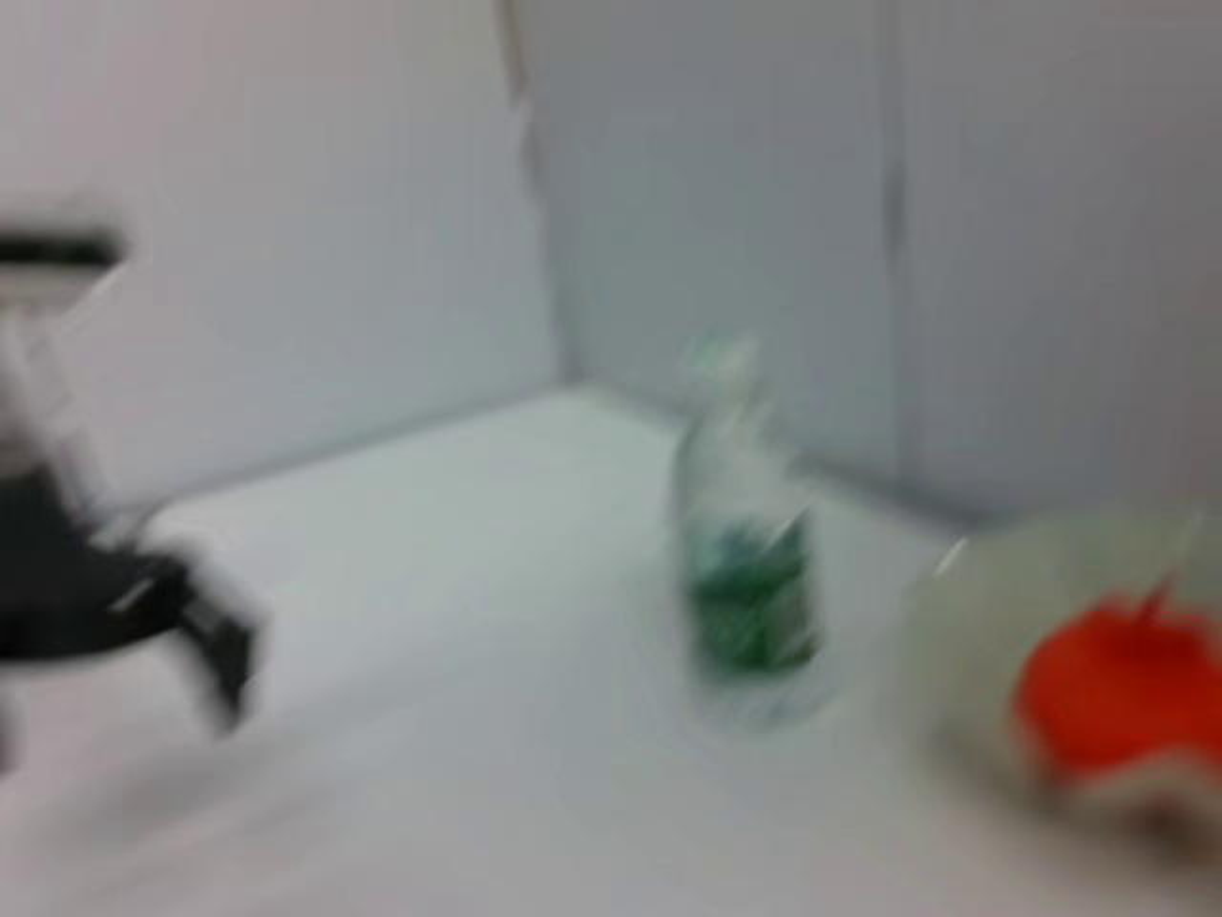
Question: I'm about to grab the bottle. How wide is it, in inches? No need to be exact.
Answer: roughly 2 in

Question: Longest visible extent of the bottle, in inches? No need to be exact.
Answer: roughly 7 in

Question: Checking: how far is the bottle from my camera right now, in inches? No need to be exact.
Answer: roughly 19 in

